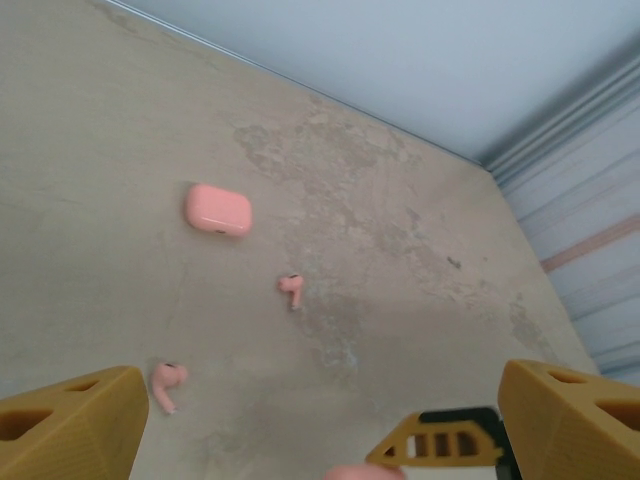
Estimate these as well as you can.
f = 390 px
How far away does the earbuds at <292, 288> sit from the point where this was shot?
Approx. 358 mm.
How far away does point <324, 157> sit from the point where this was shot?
Approx. 521 mm.
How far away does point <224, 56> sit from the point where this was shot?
Approx. 508 mm.
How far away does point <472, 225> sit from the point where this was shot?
Approx. 685 mm.
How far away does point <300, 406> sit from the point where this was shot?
Approx. 310 mm.
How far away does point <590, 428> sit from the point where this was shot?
Approx. 64 mm.
